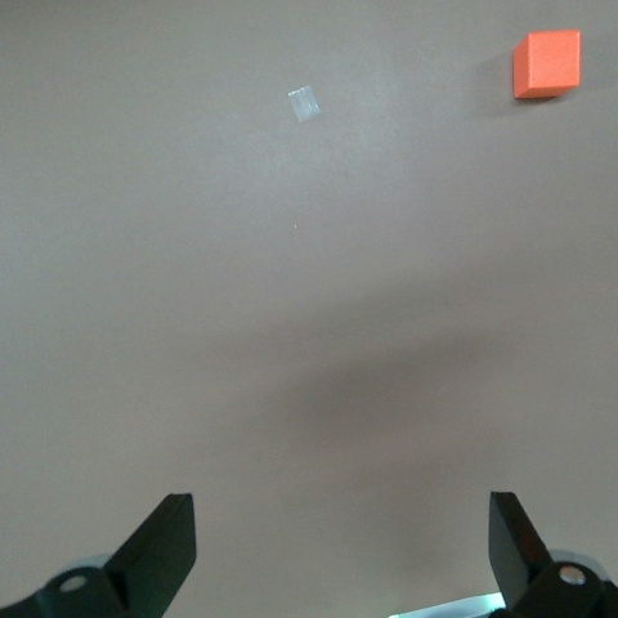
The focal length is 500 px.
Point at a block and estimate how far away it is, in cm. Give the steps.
Position in the image: (546, 57)
Edges: (514, 64), (580, 64)
Size in the image = 580 - 514 = 66 px
Physical size ≈ 6.2 cm
Distance from the camera = focal length · physical size / size in the image = 500 · 6.2 / 66 = 47.0 cm
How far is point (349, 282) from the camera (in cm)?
55.4
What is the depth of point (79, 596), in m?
0.10
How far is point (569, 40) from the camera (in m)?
0.47
